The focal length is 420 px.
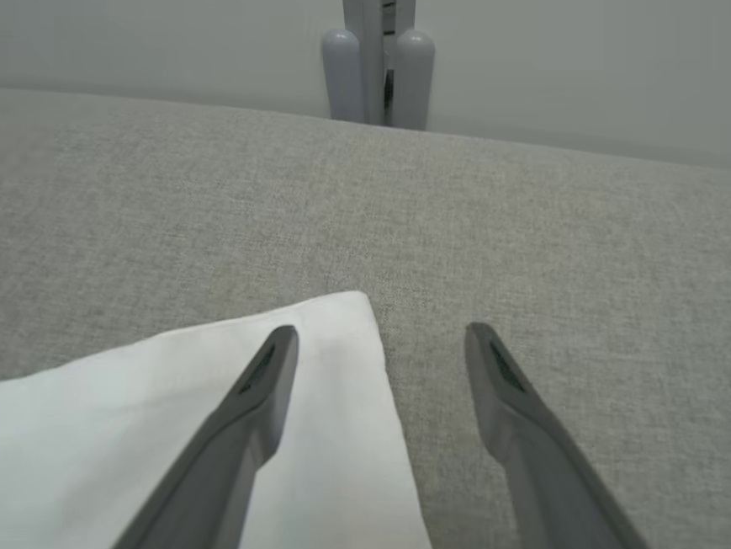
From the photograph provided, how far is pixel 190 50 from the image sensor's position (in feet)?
1.394

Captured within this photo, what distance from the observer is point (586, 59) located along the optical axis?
0.353 m

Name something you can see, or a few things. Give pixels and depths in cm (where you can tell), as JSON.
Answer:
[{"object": "grey post", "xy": [377, 46], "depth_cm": 39.2}, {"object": "white sleeve", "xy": [92, 442]}]

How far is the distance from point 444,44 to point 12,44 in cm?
47.8

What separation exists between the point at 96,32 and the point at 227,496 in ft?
1.727

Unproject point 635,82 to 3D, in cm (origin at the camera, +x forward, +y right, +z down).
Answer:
(36.0, 24.5, -17.4)

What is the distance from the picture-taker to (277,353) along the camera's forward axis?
92 millimetres

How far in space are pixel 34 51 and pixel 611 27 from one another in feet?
1.949

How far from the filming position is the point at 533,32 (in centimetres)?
34.4

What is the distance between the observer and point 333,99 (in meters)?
0.443

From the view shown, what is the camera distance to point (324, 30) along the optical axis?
381 mm

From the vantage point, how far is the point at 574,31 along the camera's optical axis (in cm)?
33.4

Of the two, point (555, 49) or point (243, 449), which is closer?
point (243, 449)

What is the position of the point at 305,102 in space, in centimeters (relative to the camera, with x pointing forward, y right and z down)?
(46.1, -6.6, -19.3)

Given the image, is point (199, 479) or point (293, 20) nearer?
point (199, 479)

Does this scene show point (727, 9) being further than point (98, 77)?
No

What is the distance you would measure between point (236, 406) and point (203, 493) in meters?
0.017

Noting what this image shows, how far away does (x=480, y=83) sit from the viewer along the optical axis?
0.404 m
